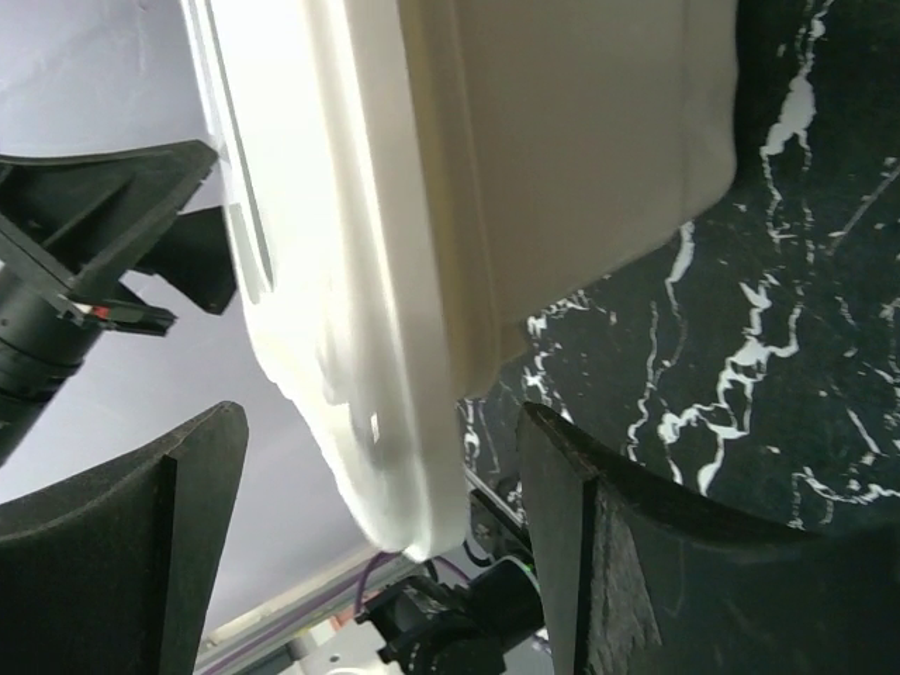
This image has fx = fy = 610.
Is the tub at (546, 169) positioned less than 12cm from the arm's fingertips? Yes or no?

yes

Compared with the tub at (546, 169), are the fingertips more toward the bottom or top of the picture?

bottom

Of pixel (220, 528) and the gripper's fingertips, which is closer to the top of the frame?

the gripper's fingertips

